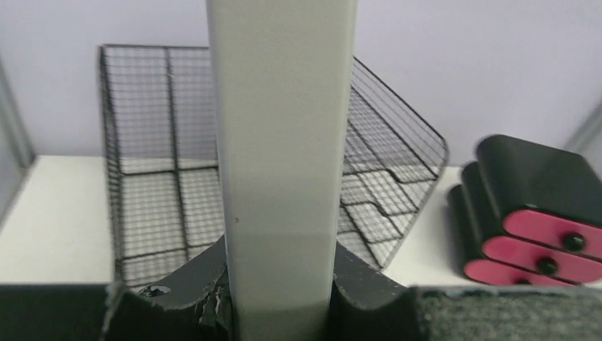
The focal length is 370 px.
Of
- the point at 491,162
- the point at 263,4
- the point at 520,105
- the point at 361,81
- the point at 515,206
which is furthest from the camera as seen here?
the point at 520,105

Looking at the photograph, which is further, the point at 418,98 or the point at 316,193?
the point at 418,98

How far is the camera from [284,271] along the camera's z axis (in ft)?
0.243

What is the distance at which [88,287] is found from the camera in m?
0.033

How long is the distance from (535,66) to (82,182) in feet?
2.974

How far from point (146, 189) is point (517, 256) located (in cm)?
62.9

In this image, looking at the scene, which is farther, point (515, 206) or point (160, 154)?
point (160, 154)

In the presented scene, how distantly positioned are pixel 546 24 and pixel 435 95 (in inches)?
9.00

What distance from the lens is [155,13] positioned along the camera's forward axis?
553 millimetres

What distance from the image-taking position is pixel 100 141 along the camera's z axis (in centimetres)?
67.5

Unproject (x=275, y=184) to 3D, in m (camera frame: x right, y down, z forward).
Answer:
(-0.005, 0.003, 0.065)

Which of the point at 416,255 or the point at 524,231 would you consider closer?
the point at 524,231

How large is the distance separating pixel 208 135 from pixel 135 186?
166mm

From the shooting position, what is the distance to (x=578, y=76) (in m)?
0.794

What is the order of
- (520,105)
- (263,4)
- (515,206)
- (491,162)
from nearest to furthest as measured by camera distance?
(263,4), (515,206), (491,162), (520,105)

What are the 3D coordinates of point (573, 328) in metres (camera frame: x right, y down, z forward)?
(0.023, 0.014, 0.032)

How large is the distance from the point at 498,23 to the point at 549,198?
0.340 meters

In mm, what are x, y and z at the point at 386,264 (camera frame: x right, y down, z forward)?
(141, 157, 611)

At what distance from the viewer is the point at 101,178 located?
64.9cm

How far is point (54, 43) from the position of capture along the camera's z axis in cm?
54.8

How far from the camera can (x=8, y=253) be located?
1.669ft

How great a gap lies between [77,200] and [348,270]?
648mm

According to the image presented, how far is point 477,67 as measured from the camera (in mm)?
734
